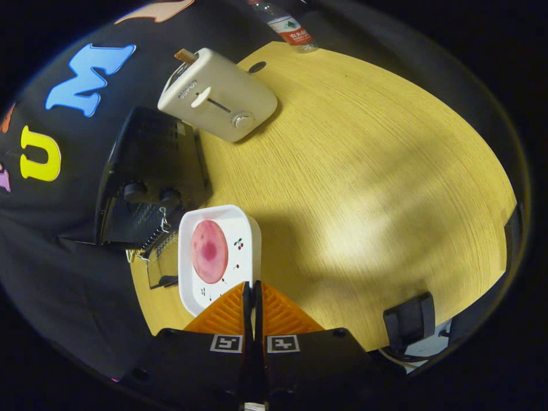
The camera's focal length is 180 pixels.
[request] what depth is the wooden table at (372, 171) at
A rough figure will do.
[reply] It's about 19 cm away.
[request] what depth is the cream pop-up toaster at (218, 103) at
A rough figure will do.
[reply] It's about 22 cm away.
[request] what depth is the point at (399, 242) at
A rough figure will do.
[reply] It's about 15 cm away.
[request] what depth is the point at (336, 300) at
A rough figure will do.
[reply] It's about 17 cm away.
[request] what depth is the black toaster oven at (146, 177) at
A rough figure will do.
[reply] It's about 22 cm away.
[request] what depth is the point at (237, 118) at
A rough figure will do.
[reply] It's about 25 cm away.
